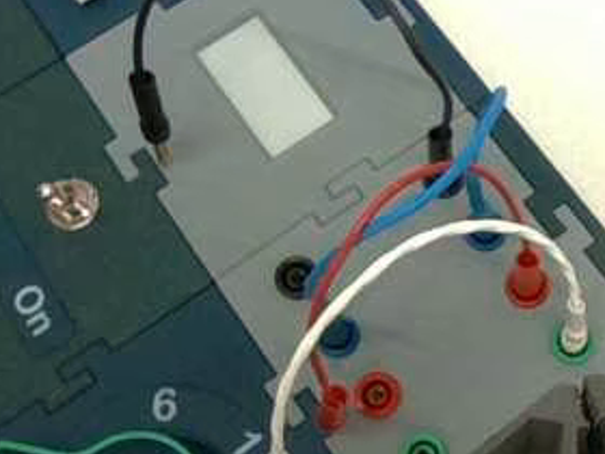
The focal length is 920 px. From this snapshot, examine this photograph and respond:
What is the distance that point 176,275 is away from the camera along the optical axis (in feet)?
1.015

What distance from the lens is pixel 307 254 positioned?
302 mm

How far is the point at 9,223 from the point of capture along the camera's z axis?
32.8 centimetres

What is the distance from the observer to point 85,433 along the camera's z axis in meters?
0.299

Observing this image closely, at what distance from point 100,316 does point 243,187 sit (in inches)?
2.37

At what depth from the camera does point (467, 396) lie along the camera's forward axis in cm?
27.6

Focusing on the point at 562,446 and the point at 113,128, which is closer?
the point at 562,446

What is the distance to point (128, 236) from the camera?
1.041 ft

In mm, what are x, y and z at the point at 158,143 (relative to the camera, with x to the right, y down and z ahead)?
(-42, -26, 308)

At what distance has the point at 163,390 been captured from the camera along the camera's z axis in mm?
298

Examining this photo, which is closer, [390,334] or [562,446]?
[562,446]

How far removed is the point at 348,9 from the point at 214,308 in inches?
4.44

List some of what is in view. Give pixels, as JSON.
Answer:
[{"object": "white wire", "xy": [465, 232]}]

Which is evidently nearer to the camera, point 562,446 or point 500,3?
point 562,446

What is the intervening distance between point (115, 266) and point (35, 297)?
0.086ft

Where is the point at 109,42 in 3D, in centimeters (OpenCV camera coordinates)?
(-6.3, -6.3, 34.3)

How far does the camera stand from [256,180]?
31.5cm
